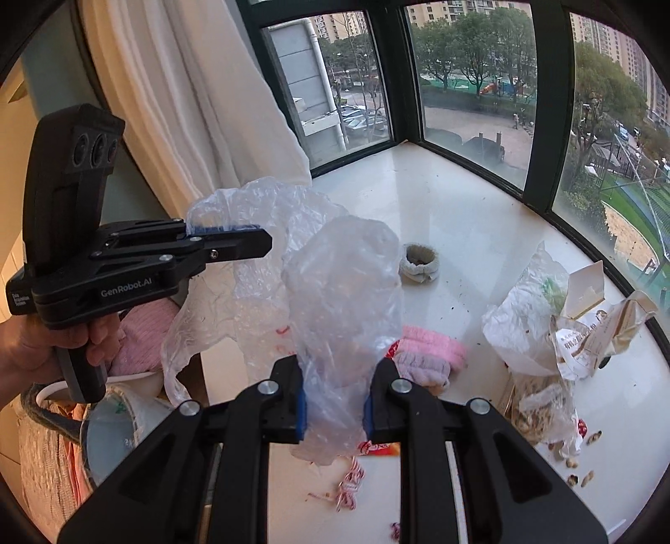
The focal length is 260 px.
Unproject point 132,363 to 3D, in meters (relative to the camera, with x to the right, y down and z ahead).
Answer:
(-0.550, 0.235, 0.513)

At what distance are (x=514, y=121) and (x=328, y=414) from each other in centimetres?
64.5

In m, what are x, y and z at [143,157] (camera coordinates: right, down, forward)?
(-0.408, -0.258, 0.396)

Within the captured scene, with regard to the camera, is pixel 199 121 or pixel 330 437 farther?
pixel 199 121

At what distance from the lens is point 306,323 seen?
97mm

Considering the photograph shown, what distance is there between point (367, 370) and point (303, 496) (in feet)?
1.015

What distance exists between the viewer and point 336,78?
1.874ft

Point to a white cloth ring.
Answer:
(419,264)

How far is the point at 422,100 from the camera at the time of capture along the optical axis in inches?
24.12

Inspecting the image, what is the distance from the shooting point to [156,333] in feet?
1.908

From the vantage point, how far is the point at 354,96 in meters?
0.630

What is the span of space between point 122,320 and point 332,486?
67.1 cm

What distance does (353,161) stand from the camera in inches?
29.76

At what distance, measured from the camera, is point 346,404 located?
0.294 ft

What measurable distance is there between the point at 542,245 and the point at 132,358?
0.936 meters

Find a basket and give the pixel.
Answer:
(46, 427)

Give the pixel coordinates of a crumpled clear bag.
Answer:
(528, 310)

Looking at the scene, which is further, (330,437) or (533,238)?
(533,238)

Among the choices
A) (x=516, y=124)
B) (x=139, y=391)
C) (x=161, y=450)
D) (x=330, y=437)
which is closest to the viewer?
(x=161, y=450)

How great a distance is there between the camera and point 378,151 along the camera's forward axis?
2.512 ft
